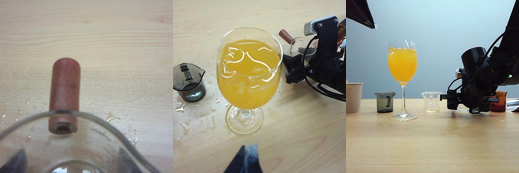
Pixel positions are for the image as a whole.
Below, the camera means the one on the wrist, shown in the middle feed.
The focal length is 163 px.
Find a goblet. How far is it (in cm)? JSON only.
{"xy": [248, 72], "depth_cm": 17.7}
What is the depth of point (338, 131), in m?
0.34
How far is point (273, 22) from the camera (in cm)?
48.6
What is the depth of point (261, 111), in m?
0.34
